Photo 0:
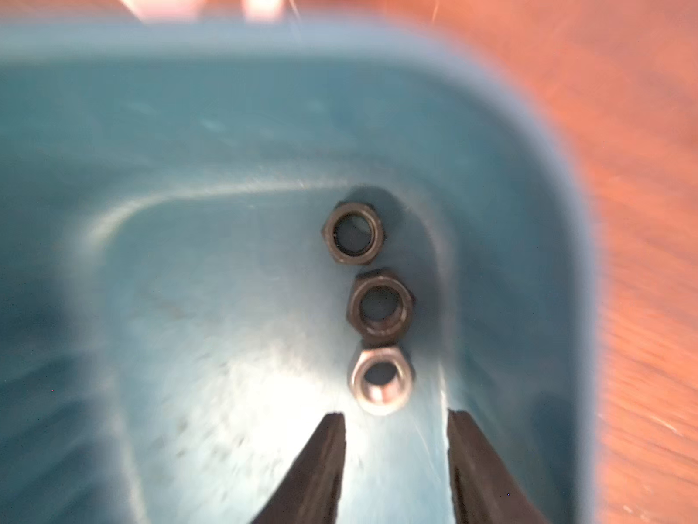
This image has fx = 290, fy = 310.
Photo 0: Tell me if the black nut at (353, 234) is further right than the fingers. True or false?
false
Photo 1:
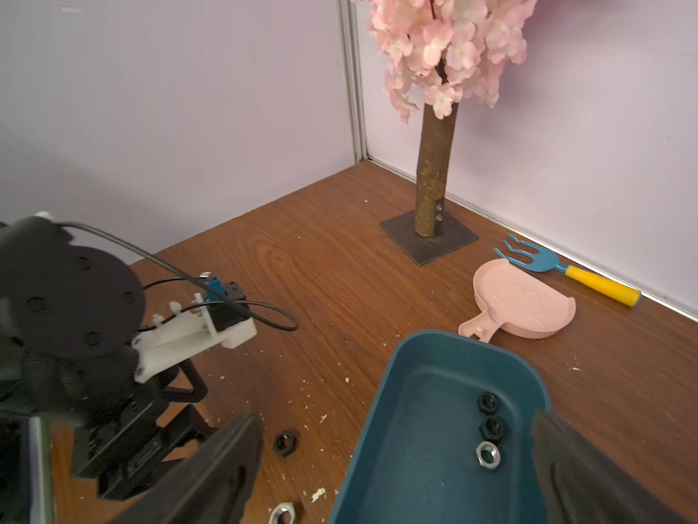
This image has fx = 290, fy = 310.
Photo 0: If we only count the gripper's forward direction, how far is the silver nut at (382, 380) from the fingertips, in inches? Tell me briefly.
Roughly 1 in.
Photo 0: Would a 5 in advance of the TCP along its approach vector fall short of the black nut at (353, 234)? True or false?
false
